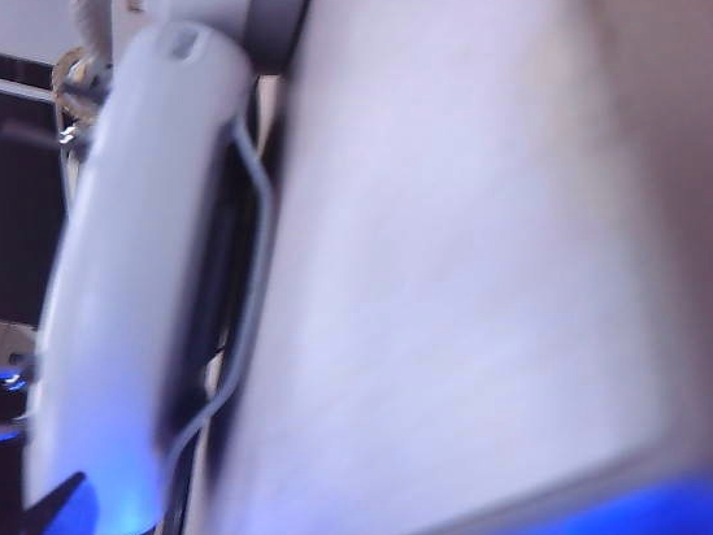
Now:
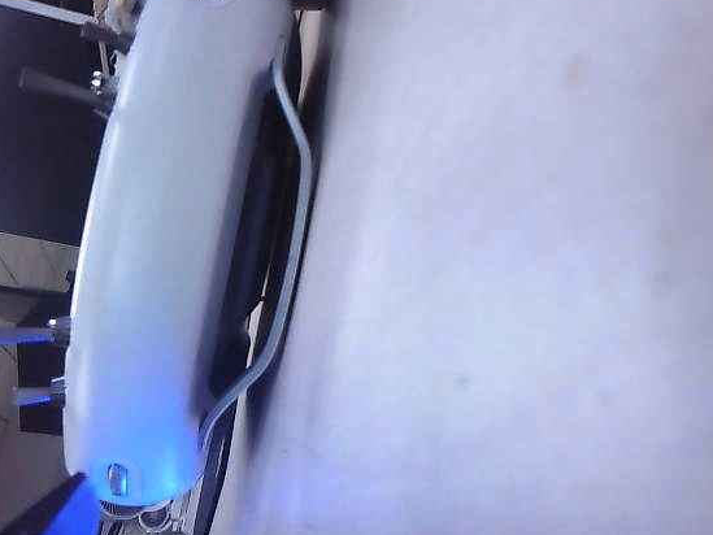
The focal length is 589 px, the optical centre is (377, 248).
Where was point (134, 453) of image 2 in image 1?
[99, 485]
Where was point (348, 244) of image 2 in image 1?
[308, 253]
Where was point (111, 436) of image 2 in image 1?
[77, 468]
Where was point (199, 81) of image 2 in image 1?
[169, 129]
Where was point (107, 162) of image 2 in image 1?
[80, 203]
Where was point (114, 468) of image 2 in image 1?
hidden
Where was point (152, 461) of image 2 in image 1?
[117, 493]
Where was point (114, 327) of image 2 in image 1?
[84, 357]
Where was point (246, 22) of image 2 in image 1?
[211, 80]
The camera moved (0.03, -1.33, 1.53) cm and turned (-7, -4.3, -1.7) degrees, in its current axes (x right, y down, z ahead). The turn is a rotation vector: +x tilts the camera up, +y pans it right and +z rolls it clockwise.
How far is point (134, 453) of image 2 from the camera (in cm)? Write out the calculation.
In image 1: (99, 485)
Lens distortion: small
With the camera's turn undone = (99, 485) rotated by (7, 4.3, 1.7) degrees = (155, 392)
Shift in y = 392 - 453 = -61 px
Pixels from centre = 392 - 248 = 144 px
Depth = (focal length * move down - pixels from centre * move ahead) / shift = (589 * (-1.33) - 144 * 1.53) / (-61) = (-783.37 - 220.32) / (-61) = -1003.69 / (-61) = 16.5 cm
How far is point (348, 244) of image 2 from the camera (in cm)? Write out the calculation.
In image 1: (308, 253)
Lens distortion: small
With the camera's turn undone = (308, 253) rotated by (7, 4.3, 1.7) degrees = (353, 180)
Shift in y = 180 - 244 = -64 px
Pixels from centre = 180 - 248 = -68 px
Depth = (focal length * move down - pixels from centre * move ahead) / shift = (589 * (-1.33) - (-68) * 1.53) / (-64) = (-783.37 - (-104.04)) / (-64) = -679.33 / (-64) = 10.6 cm
